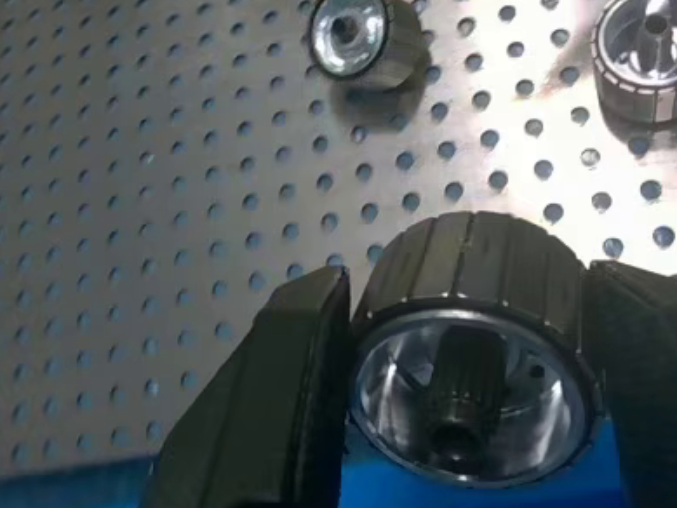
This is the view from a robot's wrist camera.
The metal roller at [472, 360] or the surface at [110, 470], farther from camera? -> the surface at [110, 470]
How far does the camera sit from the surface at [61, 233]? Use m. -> 0.292 m
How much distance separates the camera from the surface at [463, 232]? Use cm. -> 9.9 cm
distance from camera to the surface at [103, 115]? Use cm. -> 29.8 cm
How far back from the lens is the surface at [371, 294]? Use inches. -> 3.9 in
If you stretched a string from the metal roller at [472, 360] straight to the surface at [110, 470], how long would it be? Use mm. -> 204 mm
